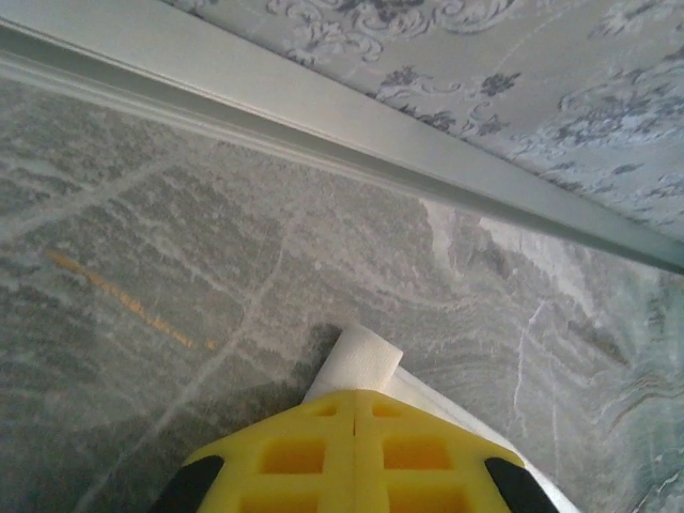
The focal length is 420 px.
Query: Estimate how far pixel x=405, y=450 lies from pixel x=141, y=486 in the physical scene.
(A) 1.3 centimeters
(B) 3.0 centimeters
(C) 4.6 centimeters
(D) 1.9 centimeters
Result: C
Query: Estimate how far pixel x=504, y=81 lies from pixel x=155, y=437 in the physical scene.
(A) 22.7 centimeters
(B) 14.1 centimeters
(C) 8.8 centimeters
(D) 5.4 centimeters
Result: B
Query: Estimate how far pixel x=467, y=160 lies from pixel x=543, y=192 in the physical scene.
(A) 3.7 centimeters
(B) 6.7 centimeters
Result: B
Query: Could you estimate how far pixel x=155, y=437 is from the camera?
(A) 14.6 centimeters
(B) 3.8 centimeters
(C) 7.4 centimeters
Result: C
Query: Please tell me the depth of pixel x=543, y=192 as seen from the camera.
(A) 22.1 centimeters
(B) 45.9 centimeters
(C) 10.6 centimeters
Result: A
Query: Check: pixel x=405, y=450 nearer than 9.4 centimeters to camera?
(A) No
(B) Yes
Result: B
Query: Is distance camera to pixel x=467, y=160 smaller than 23 centimeters?
(A) Yes
(B) No
Result: A
